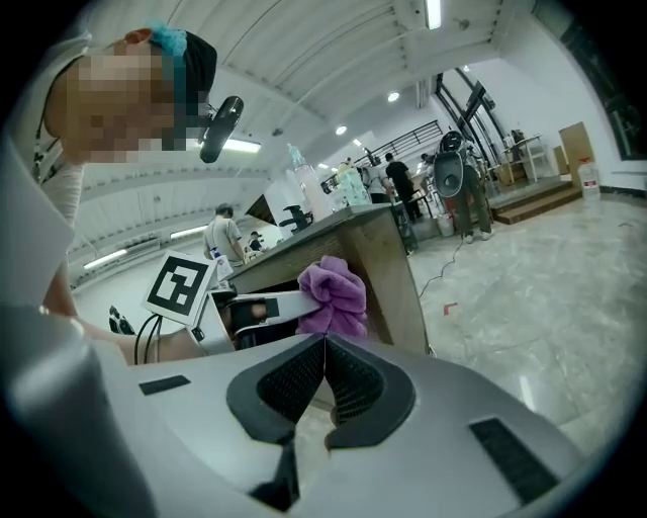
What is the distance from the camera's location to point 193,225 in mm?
3322

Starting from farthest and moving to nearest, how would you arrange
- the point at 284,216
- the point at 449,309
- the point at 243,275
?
1. the point at 284,216
2. the point at 449,309
3. the point at 243,275

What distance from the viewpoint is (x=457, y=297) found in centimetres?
85.4

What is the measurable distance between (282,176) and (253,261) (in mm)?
3731

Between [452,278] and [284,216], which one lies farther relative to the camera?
[284,216]

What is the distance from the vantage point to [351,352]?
78mm

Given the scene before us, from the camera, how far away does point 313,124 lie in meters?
2.400

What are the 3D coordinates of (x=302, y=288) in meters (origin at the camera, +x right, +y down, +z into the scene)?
(-0.028, 0.037, 0.185)

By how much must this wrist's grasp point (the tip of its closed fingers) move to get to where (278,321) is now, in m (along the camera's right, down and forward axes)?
(-0.042, 0.012, 0.043)

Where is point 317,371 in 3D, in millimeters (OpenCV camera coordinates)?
(-5, 80, 94)

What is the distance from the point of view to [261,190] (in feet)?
12.732

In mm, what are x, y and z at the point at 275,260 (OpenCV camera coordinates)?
(-90, 4, 270)

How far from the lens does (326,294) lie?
0.590 feet

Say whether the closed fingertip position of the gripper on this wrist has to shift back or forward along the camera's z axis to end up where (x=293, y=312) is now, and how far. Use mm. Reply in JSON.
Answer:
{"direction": "forward", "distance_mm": 57}

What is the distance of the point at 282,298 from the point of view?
15.8cm

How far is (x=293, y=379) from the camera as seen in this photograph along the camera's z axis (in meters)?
0.072

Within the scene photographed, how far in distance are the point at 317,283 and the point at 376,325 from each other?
11.5 centimetres

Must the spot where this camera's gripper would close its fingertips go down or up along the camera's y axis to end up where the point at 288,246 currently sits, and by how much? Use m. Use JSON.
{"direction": "up", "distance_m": 0.072}

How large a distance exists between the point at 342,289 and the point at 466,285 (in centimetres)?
127.5

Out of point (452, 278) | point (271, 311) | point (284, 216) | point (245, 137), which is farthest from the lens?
point (284, 216)

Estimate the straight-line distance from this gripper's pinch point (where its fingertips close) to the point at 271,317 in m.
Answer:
0.062

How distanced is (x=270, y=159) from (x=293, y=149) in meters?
3.505

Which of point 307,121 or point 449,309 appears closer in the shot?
point 449,309

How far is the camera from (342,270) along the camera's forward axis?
183mm

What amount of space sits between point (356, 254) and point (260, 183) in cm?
434.6

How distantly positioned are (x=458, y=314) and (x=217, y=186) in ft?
14.411

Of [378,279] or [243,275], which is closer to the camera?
[378,279]
